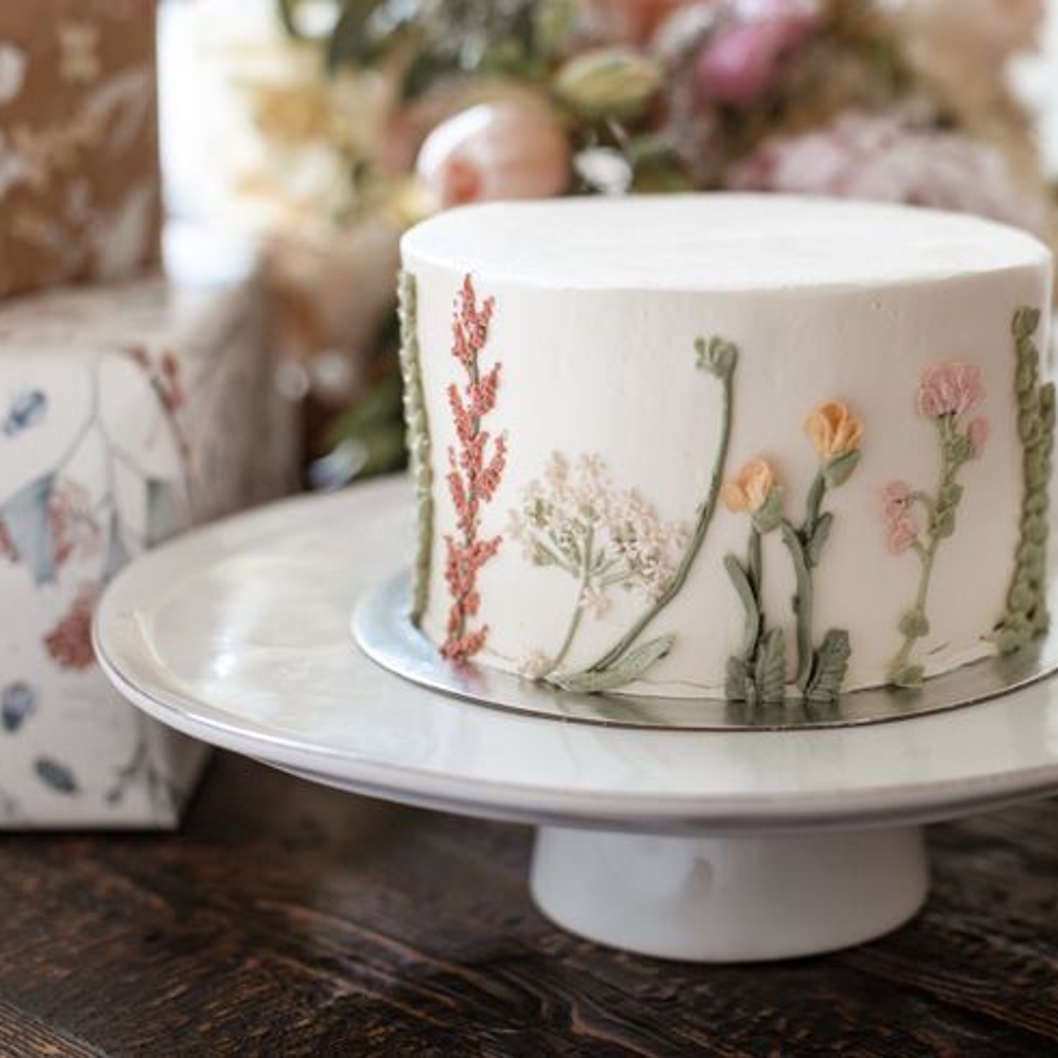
**Question:** Camera-to-round frosted cake @ (726, 443) range? Use m. Leave out the unit.
**Answer:** 0.692

**Question:** How far from the camera would you say the silver cake board is? Use m. Leave out the unit.
**Answer:** 0.697

**Question:** closer one? point (398, 96) / point (98, 860)
**Answer:** point (98, 860)

**Question:** How far would I have to move to get from the round frosted cake @ (726, 443) to the silver cake board @ (715, 715) in a straight line? Use m. Leave out the unit.
**Answer:** 0.064

